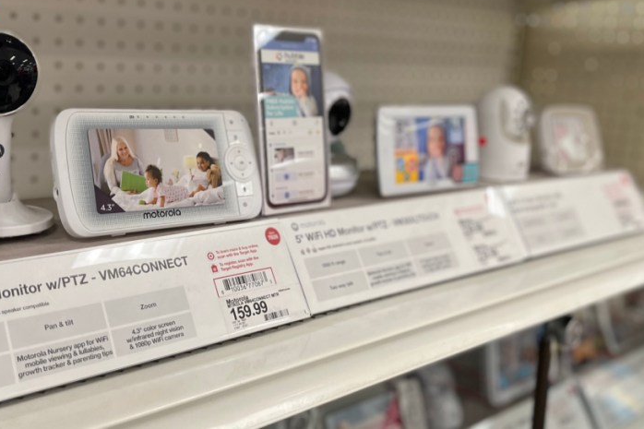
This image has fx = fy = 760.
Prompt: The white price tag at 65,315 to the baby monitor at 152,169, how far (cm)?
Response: 13 cm

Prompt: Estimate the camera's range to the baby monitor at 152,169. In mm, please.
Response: 554 mm

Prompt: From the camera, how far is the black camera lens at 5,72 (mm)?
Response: 515 mm

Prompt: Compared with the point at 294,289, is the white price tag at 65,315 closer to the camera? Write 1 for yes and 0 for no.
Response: 1

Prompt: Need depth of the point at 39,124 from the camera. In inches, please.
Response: 29 in

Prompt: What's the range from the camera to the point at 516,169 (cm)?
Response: 81 cm

